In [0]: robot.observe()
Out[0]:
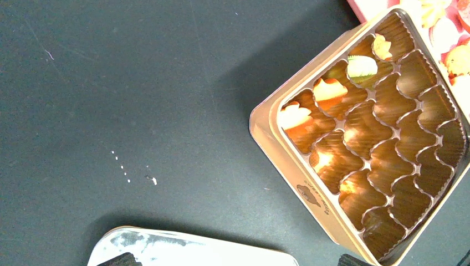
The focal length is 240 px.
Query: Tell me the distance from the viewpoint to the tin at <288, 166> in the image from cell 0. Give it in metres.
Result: 0.212
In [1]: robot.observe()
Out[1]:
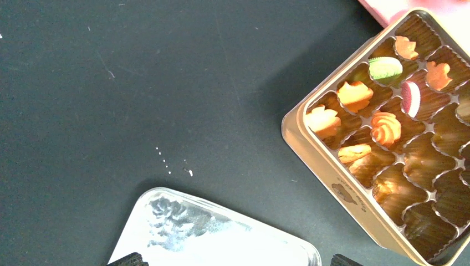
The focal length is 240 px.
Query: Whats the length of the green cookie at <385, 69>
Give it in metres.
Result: 0.032
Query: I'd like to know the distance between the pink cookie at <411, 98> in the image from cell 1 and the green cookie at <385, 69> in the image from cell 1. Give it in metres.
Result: 0.037
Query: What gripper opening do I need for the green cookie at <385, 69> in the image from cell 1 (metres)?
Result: 0.020
